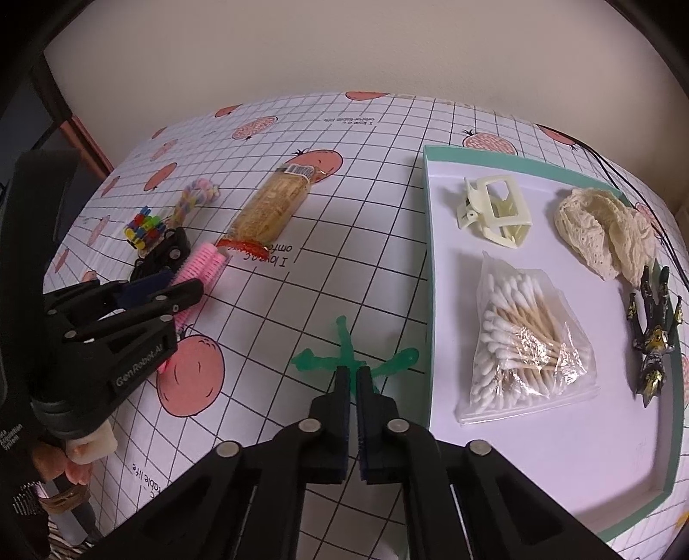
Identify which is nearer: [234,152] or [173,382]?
[173,382]

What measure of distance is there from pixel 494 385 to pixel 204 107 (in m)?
0.702

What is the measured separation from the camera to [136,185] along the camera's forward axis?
1.103 ft

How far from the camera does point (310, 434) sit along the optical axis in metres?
0.078

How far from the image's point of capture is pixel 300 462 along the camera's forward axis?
0.228 feet

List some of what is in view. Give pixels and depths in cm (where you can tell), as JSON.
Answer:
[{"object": "teal tray", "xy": [446, 287], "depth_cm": 16.0}, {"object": "hair roller", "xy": [205, 260], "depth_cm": 17.5}, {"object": "cotton swab bag", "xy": [526, 340], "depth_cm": 11.1}, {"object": "dark figurine", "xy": [655, 331]}]

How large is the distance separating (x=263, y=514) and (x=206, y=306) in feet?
0.569

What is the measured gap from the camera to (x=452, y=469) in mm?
65

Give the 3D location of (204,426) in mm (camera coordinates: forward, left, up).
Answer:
(146, 97, -82)

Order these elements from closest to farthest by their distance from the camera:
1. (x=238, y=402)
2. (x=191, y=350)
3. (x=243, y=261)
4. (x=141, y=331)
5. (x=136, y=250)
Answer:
(x=141, y=331) < (x=238, y=402) < (x=191, y=350) < (x=243, y=261) < (x=136, y=250)

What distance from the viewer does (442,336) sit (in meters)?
0.147

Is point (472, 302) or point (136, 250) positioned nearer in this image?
point (472, 302)

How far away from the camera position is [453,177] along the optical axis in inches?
7.78

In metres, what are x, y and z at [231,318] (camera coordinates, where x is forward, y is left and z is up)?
(0.177, 0.084, -0.010)

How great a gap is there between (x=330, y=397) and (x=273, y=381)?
0.223 ft

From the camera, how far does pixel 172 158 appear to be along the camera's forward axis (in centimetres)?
33.9

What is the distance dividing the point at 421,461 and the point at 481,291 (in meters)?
0.099

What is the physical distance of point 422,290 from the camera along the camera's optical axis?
0.540 ft
